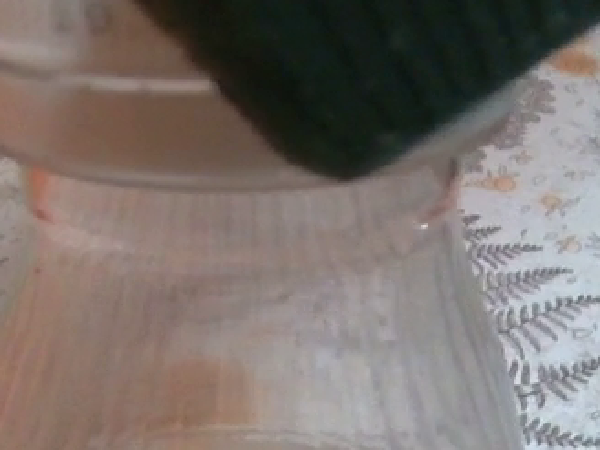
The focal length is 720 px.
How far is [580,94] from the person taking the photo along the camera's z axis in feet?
1.45

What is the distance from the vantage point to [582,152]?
1.297 feet

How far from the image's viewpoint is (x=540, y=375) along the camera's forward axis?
28.0 cm

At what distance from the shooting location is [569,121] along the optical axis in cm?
41.9

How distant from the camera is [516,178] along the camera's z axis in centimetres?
37.9

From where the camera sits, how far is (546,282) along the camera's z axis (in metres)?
0.32
